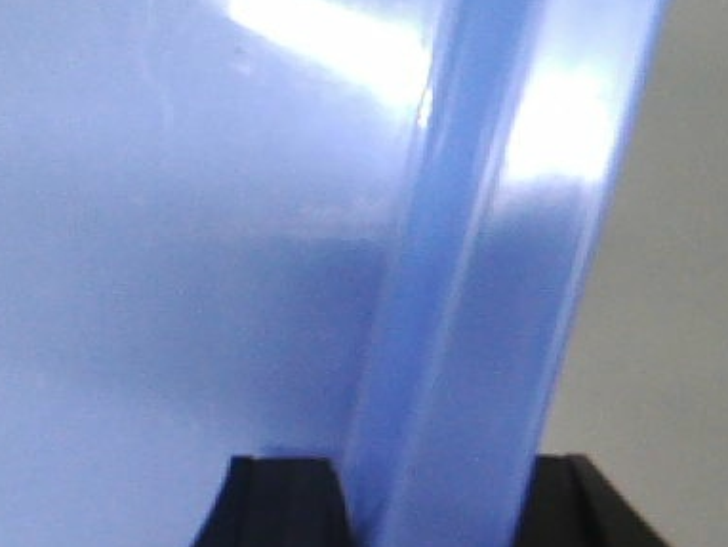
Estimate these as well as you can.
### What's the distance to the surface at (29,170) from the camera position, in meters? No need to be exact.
approximately 0.14m

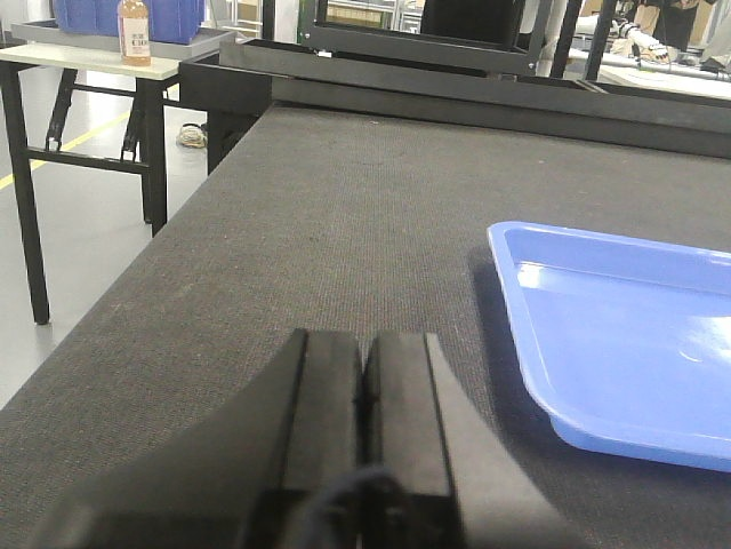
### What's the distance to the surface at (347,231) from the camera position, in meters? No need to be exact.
approximately 0.52m

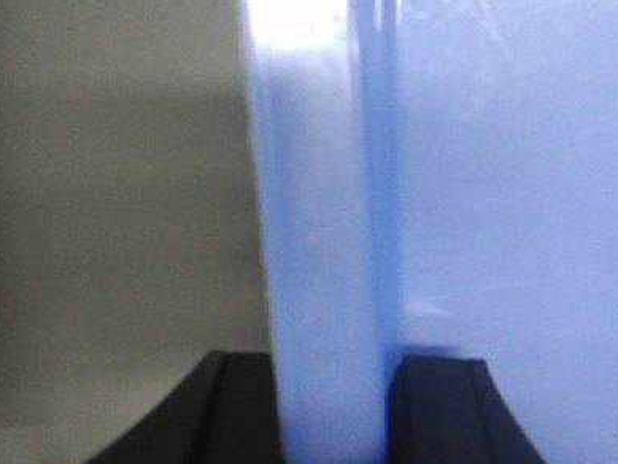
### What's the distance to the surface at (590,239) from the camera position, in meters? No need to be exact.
approximately 0.14m

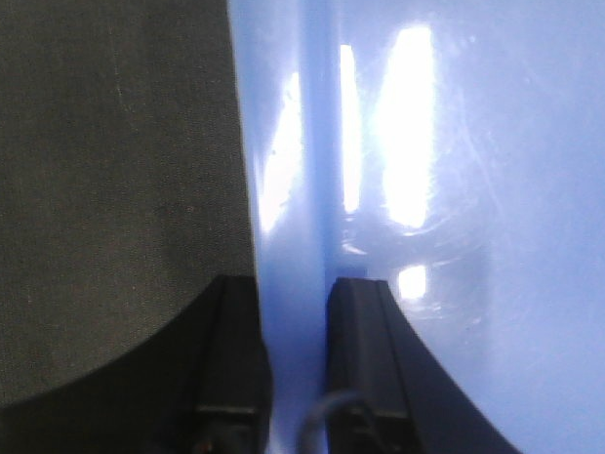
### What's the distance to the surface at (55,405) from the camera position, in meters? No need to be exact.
approximately 0.06m

